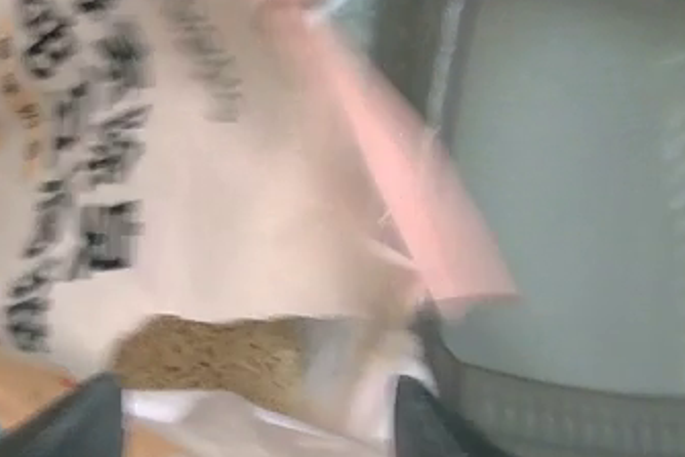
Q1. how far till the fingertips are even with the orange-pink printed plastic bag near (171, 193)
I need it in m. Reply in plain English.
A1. The approach depth from the fingertips to the orange-pink printed plastic bag near (171, 193) is about 0.063 m.

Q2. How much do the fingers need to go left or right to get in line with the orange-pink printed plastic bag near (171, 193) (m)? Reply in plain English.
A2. The left-right offset of the orange-pink printed plastic bag near (171, 193) with respect to the end effector is 0.023 m to the left.

